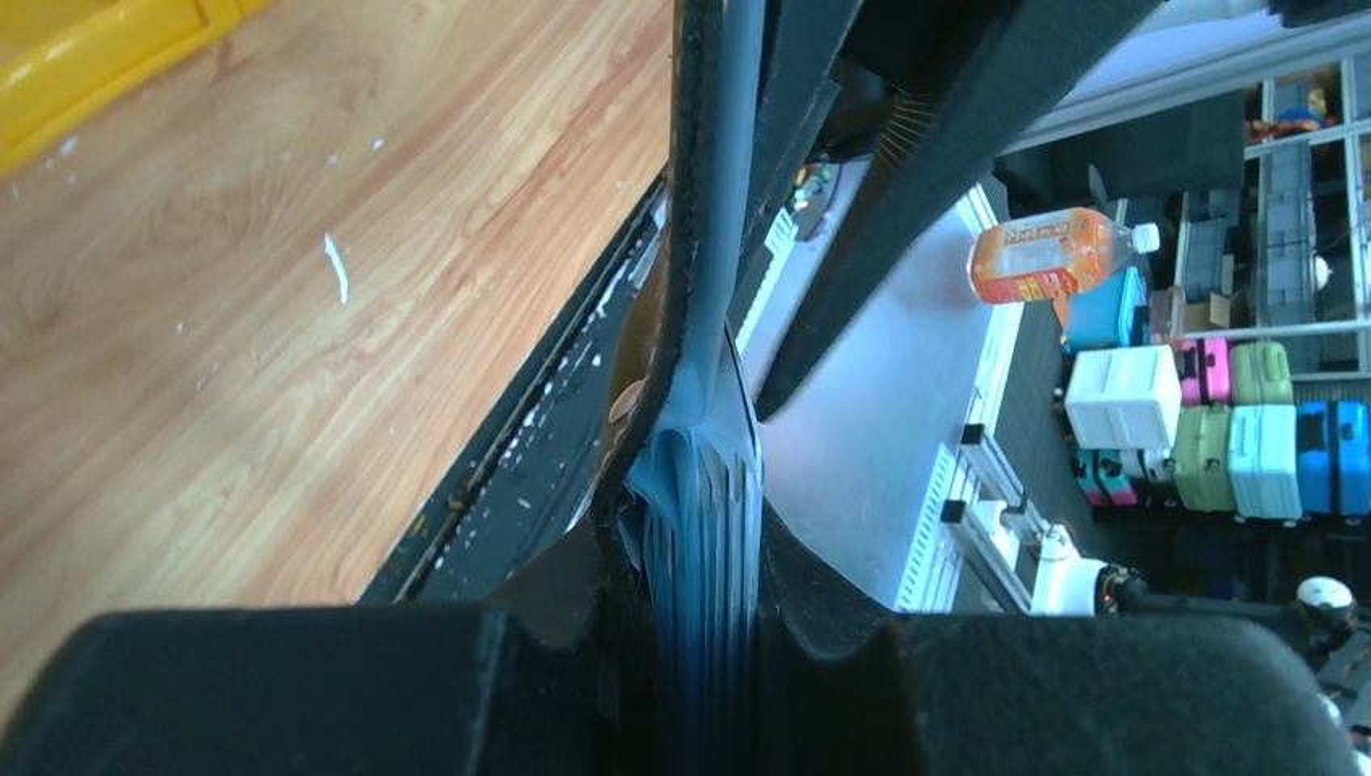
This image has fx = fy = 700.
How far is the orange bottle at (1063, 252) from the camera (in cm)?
83.3
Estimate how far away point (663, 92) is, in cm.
51.9
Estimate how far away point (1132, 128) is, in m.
2.22
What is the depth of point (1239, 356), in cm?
389.4
